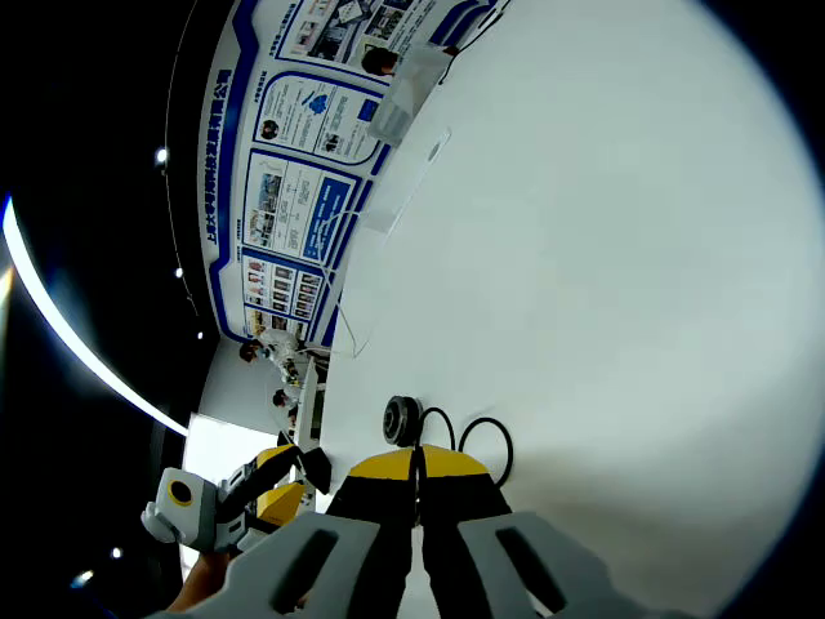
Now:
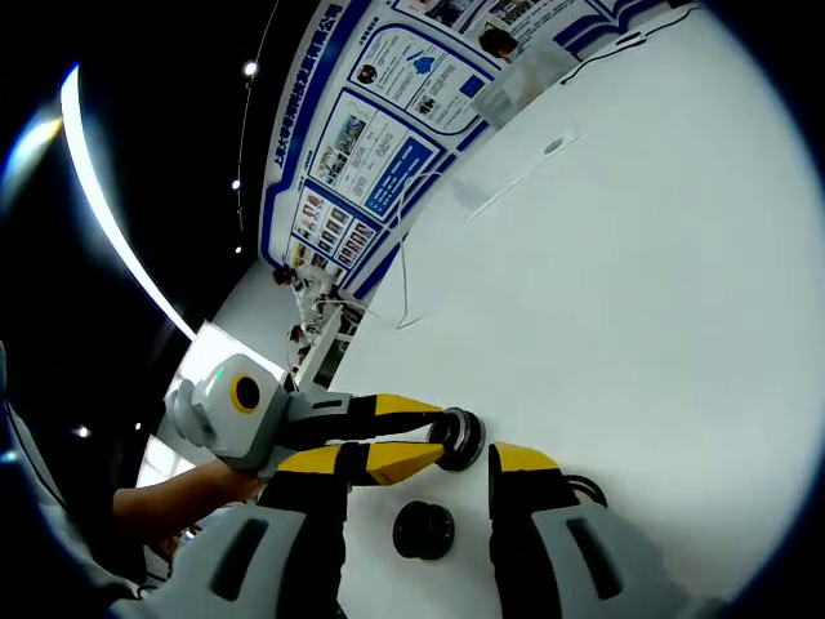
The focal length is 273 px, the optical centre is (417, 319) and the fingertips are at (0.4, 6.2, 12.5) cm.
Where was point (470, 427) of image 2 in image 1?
[407, 407]
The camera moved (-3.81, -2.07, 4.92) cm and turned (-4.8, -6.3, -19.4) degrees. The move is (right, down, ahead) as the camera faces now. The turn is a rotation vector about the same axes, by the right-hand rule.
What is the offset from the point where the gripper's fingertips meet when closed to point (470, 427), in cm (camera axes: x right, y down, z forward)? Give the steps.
Same point in image 1: (407, 407)
Lens distortion: too large to triangulate
Estimated depth: about 15.9 cm
Right of the camera: about 3.3 cm
Down from the camera: about 6.7 cm
Offset = (right, down, depth) - fingertips = (3.3, 6.7, 15.9) - (0.4, 6.2, 12.5) = (2.9, 0.5, 3.4) cm
Between the fingers? no
